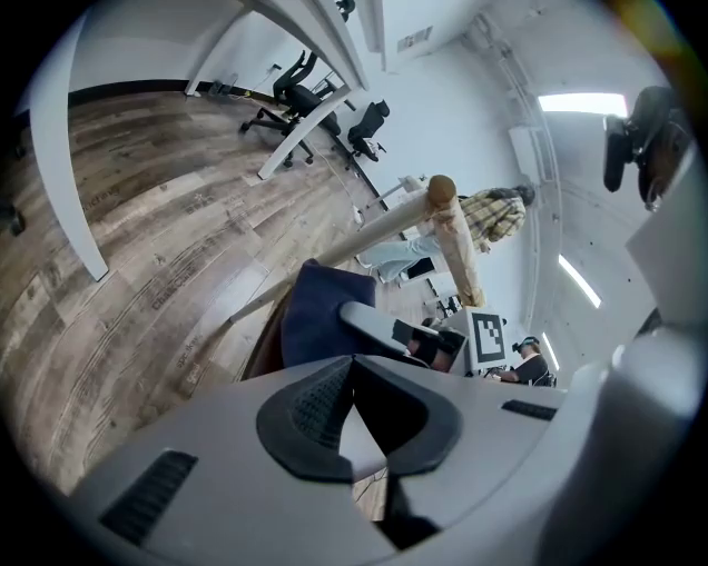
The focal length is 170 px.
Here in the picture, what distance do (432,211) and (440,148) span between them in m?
3.365

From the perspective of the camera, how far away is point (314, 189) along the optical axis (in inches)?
50.25

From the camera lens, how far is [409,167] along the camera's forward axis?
2576mm

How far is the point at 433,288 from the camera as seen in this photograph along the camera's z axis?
4.156m

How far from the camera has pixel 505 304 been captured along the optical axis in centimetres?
403.7

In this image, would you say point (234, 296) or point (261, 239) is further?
point (261, 239)

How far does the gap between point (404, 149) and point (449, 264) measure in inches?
125.35

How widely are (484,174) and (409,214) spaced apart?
3692 millimetres

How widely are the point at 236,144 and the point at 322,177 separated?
2.952ft

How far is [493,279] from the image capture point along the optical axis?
3656 mm

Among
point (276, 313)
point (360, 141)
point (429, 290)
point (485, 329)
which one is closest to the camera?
point (485, 329)

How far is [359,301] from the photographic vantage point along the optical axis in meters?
0.178

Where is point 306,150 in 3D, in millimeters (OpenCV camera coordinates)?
(-422, -1191, 1234)

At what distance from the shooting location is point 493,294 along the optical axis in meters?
3.939

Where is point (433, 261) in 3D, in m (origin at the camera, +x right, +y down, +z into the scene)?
(0.891, -0.234, 1.769)

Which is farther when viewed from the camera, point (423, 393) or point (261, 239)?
point (261, 239)

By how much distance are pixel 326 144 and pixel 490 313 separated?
291.2 centimetres

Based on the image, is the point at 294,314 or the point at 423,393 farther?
the point at 294,314

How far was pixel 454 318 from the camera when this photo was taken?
0.166m

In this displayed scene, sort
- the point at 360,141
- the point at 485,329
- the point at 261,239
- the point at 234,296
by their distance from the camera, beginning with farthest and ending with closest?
the point at 360,141, the point at 261,239, the point at 234,296, the point at 485,329

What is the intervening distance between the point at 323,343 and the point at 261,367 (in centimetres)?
9.6

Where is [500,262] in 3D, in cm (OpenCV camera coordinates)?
(357.5, -46.7, 333.7)

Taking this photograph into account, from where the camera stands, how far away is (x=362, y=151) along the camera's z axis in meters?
2.220
